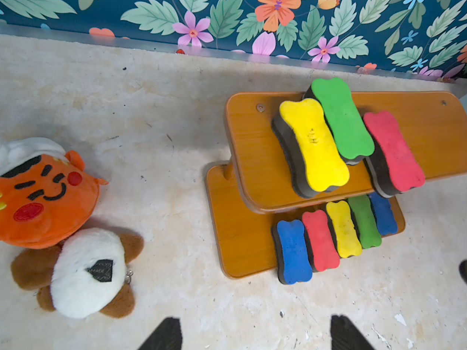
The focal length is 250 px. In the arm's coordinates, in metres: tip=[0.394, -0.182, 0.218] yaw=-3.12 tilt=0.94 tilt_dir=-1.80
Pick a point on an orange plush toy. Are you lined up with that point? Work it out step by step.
Orange plush toy: pixel (22, 197)
Going straight down, the gripper lands at: (201, 317)
Error right in the image ≈ -0.162 m
Error up in the image ≈ 0.088 m
Image right, in the arm's axes = (cos(yaw), sin(yaw)) = (cos(-3.12), sin(-3.12)) = (-1.000, -0.022)
Image up, in the arm's axes = (-sin(yaw), cos(yaw)) = (0.022, -1.000)
Move = error right · image right + error up · image up = -0.162 · (-1.000, -0.022) + 0.088 · (0.022, -1.000) = (0.164, -0.084) m
Target = tip + move = (0.394, -0.182) + (0.164, -0.084) = (0.558, -0.266) m
Length of the move = √(0.164² + (-0.084)²) = 0.184 m
Lined up (within 0.02 m)? 0.184 ≥ 0.02, so no
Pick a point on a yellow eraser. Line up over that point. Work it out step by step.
Yellow eraser: pixel (302, 115)
Going straight down, the gripper lands at: (201, 317)
Error right in the image ≈ 0.045 m
Error up in the image ≈ 0.133 m
Image right, in the arm's axes = (cos(yaw), sin(yaw)) = (cos(-3.12), sin(-3.12)) = (-1.000, -0.022)
Image up, in the arm's axes = (-sin(yaw), cos(yaw)) = (0.022, -1.000)
Move = error right · image right + error up · image up = 0.045 · (-1.000, -0.022) + 0.133 · (0.022, -1.000) = (-0.042, -0.134) m
Target = tip + move = (0.394, -0.182) + (-0.042, -0.134) = (0.352, -0.316) m
Length of the move = √((-0.042)² + (-0.134)²) = 0.140 m
Already lined up (within 0.02 m)? 0.140 ≥ 0.02, so no
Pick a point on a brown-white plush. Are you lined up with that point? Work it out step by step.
Brown-white plush: pixel (77, 273)
Going straight down, the gripper lands at: (201, 317)
Error right in the image ≈ -0.116 m
Error up in the image ≈ 0.036 m
Image right, in the arm's axes = (cos(yaw), sin(yaw)) = (cos(-3.12), sin(-3.12)) = (-1.000, -0.022)
Image up, in the arm's axes = (-sin(yaw), cos(yaw)) = (0.022, -1.000)
Move = error right · image right + error up · image up = -0.116 · (-1.000, -0.022) + 0.036 · (0.022, -1.000) = (0.117, -0.033) m
Target = tip + move = (0.394, -0.182) + (0.117, -0.033) = (0.511, -0.215) m
Length of the move = √(0.117² + (-0.033)²) = 0.122 m
Lined up (within 0.02 m)? 0.122 ≥ 0.02, so no
